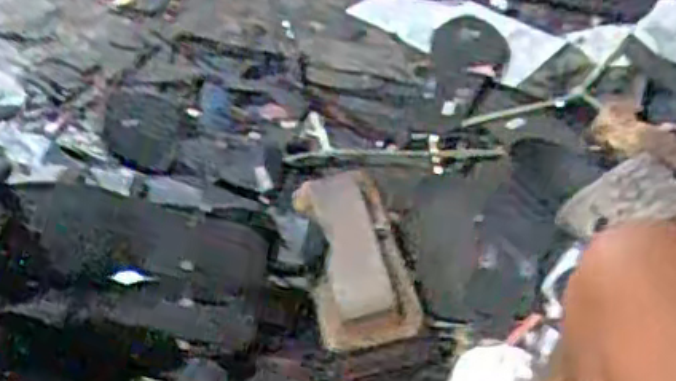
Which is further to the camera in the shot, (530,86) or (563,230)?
(530,86)

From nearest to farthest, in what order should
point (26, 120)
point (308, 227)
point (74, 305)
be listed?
point (74, 305)
point (308, 227)
point (26, 120)

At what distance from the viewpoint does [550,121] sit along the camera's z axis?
3.574 ft

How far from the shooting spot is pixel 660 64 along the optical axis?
117.9 centimetres

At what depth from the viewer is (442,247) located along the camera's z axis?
0.913 meters

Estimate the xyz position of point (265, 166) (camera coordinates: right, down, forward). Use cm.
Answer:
(-8.0, -2.6, 100.2)

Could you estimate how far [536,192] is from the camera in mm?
953

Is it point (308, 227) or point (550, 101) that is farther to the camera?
point (550, 101)

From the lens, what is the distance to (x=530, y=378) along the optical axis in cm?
78.3

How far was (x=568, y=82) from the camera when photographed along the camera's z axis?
1.156 meters

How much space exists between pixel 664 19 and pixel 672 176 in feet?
1.091

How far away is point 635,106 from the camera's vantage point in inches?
45.77

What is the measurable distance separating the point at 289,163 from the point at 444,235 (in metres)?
0.208

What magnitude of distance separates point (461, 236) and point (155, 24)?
0.530 metres

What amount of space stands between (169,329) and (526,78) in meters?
0.629

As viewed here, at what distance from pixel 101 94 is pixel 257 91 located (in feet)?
0.630

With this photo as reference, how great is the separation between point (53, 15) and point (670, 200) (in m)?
0.872

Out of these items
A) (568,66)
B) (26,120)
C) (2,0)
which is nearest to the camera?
(26,120)

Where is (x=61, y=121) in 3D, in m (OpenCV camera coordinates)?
(-0.322, -0.080, 1.065)

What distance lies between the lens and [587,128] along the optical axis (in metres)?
1.079

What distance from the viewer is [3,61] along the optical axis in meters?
1.172

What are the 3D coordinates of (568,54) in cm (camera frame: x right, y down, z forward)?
(30.2, -17.7, 119.5)

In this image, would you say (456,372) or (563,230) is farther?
(563,230)
